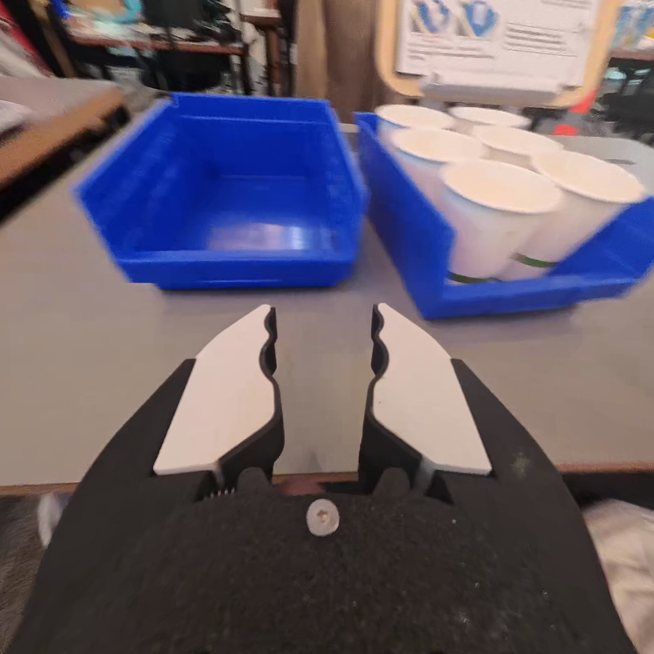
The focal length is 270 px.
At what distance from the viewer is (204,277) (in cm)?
25.2

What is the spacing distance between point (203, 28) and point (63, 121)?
2.118 metres

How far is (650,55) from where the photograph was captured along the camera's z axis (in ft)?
5.886

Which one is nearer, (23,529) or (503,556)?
(503,556)

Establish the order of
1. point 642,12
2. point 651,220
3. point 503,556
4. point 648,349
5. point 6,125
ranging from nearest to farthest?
point 503,556, point 651,220, point 648,349, point 6,125, point 642,12

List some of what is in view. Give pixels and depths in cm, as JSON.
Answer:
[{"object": "grey table", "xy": [71, 354], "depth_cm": 22.5}, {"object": "empty blue bin", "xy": [219, 272], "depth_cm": 24.7}]

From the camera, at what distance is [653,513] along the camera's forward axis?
24.7 centimetres

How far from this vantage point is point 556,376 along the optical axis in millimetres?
238

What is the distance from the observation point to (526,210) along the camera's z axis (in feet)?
0.629

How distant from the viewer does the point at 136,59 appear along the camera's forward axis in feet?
6.143

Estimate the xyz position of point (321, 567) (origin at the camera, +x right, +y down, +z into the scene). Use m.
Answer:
(-0.001, 0.038, 0.043)

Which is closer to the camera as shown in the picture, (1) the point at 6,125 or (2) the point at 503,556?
(2) the point at 503,556

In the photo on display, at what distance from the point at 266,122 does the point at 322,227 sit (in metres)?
0.181

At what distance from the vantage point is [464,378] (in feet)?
0.275

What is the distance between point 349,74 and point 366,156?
1.642 metres

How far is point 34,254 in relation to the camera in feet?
0.980

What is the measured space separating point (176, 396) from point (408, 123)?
0.361m

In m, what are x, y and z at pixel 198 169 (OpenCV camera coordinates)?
(-0.191, -0.233, 0.407)
